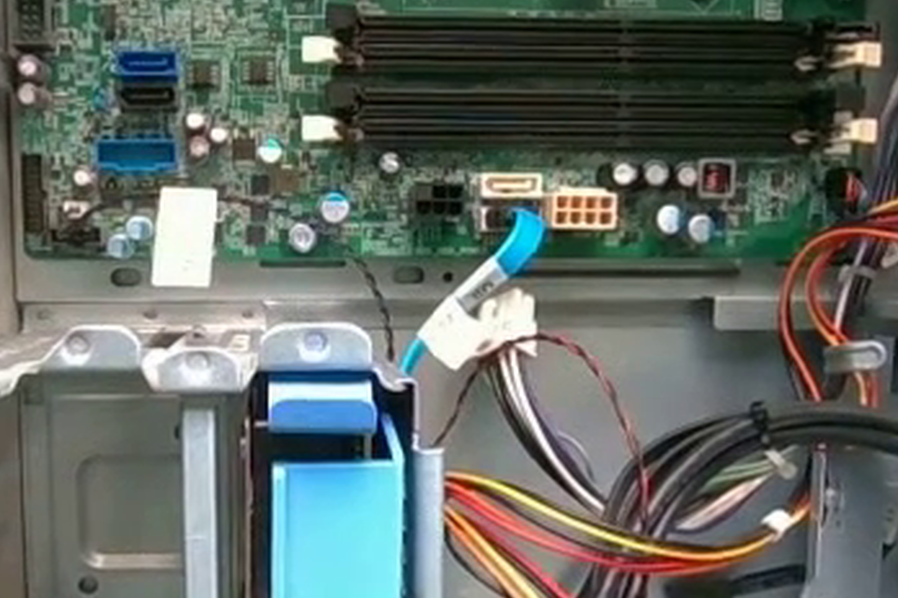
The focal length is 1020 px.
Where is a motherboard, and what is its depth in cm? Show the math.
Location: (380, 1)
Endpoints: (16, 10), (863, 10)
Span in the image = 863 - 16 = 847 px
Physical span ~ 24.0 cm
Distance = focal length * physical span / span in the image = 1020 * 24.0 / 847 = 28.9 cm
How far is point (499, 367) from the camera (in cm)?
29.6
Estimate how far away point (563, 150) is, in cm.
29.1
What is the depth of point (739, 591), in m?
0.32
